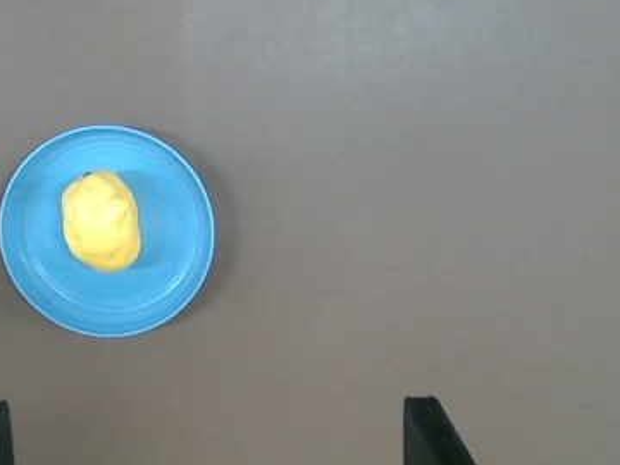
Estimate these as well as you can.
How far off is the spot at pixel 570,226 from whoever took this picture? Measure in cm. The spot at pixel 570,226 sits about 65.5 cm away.
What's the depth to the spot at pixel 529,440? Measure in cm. The depth is 70.1 cm.
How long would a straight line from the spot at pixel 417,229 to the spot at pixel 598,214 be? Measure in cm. Roughly 17.2 cm.
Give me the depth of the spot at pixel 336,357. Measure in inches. About 26.2 in.
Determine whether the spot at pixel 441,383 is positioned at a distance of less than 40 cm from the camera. No
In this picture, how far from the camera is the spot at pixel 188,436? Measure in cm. I'd estimate 67.1 cm.
